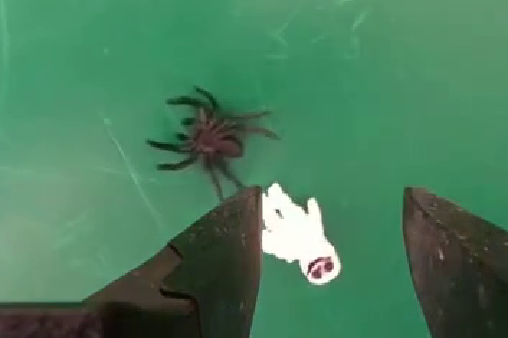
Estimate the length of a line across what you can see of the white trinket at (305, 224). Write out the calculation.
Actual size: about 2.0 cm
Opposite edges: (283, 260), (319, 205)
Size in pixels = sqrt((319 - 283)^2 + (260 - 205)^2) = 66 px
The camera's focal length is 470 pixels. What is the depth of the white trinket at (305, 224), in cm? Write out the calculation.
Depth = focal length * actual size / size in pixels = 470 * 2.0 / 66 = 14.2 cm
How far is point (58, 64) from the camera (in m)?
0.122
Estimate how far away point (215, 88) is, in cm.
13.2
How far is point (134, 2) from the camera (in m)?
0.121
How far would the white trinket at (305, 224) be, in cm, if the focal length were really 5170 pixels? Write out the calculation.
Depth = focal length * actual size / size in pixels = 5170 * 2.0 / 66 = 156.7 cm
